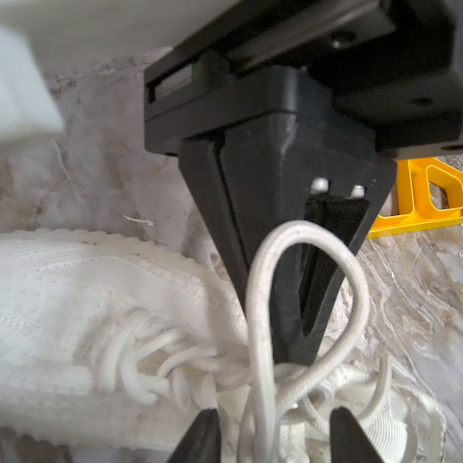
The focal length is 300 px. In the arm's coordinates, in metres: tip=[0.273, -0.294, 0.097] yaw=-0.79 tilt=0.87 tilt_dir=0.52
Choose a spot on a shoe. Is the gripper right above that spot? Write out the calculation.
Shoe: pixel (78, 333)
Spot straight below the gripper: (275, 423)
Gap right in the picture: about -0.072 m
Gap up in the picture: about 0.029 m
Picture right, in the arm's axes = (cos(yaw), sin(yaw)) = (cos(-0.79), sin(-0.79)) = (0.704, -0.710)
Picture up, in the arm's axes = (-sin(yaw), cos(yaw)) = (0.710, 0.704)
Move = gap right * picture right + gap up * picture up = -0.072 * (0.704, -0.710) + 0.029 * (0.710, 0.704) = (-0.030, 0.072) m
Target = tip + move = (0.273, -0.294) + (-0.030, 0.072) = (0.243, -0.222) m
Length of the move = sqrt((-0.030)^2 + 0.072^2) = 0.078 m
Lined up (within 0.02 m)? 0.078 >= 0.02, so no
